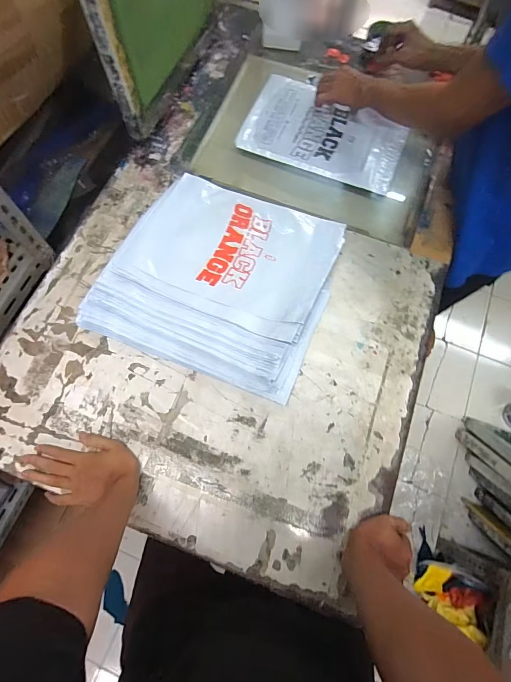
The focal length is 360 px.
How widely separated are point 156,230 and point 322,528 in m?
0.598

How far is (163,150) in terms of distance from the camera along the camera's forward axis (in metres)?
0.794

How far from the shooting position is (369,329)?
66.7cm

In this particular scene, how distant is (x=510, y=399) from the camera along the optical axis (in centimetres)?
143.7

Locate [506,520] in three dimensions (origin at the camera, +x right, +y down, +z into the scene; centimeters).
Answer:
(79.6, 56.9, 113.9)

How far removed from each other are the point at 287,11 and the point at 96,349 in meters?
1.035

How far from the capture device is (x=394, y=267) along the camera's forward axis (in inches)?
28.09

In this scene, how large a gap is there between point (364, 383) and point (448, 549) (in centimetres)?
98.5

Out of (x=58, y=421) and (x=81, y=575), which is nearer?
(x=81, y=575)

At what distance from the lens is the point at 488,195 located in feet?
2.060

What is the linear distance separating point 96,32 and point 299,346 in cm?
60.8

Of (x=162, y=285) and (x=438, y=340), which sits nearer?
(x=162, y=285)

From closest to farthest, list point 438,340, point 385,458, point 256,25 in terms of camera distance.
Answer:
point 385,458 → point 256,25 → point 438,340

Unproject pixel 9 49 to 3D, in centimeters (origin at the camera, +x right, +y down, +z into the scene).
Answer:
(-38.5, -45.6, 56.3)

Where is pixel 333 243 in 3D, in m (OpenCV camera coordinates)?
(0.148, -0.185, 0.685)

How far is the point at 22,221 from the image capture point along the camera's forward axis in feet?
1.972

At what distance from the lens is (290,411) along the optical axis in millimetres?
608

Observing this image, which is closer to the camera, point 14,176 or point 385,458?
point 385,458

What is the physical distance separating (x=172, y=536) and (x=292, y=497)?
19.1 centimetres

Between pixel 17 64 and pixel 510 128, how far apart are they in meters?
0.796

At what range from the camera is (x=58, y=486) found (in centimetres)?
55.2

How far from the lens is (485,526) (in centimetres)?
122.8

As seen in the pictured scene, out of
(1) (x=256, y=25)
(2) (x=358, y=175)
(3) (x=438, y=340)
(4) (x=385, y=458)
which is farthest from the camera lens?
(3) (x=438, y=340)
